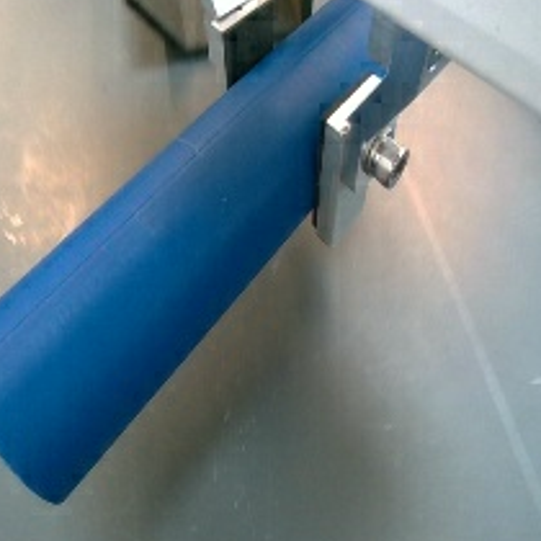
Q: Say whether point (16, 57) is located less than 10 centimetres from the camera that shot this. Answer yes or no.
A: no
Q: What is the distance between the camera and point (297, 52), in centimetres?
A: The depth is 12.5 centimetres.
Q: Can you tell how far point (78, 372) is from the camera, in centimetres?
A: 9.1 centimetres, roughly.
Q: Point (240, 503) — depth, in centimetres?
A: Depth: 14.5 centimetres.
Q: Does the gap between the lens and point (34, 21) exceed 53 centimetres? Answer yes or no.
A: no
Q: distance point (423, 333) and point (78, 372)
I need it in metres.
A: About 0.134 metres apart.
